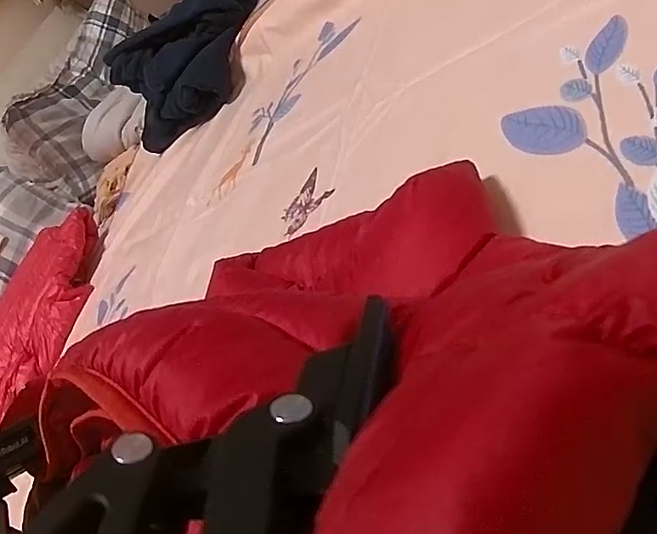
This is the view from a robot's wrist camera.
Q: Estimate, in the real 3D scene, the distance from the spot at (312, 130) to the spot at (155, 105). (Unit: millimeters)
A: Roughly 464 mm in a straight line.
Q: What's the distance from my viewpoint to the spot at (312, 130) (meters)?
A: Its depth is about 0.438 m.
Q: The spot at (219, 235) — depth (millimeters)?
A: About 464 mm from the camera.
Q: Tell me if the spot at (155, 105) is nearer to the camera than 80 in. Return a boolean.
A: true
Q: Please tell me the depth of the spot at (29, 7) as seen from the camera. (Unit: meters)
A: It's about 1.507 m away.
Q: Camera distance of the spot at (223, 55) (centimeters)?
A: The spot at (223, 55) sits about 70.8 cm away.
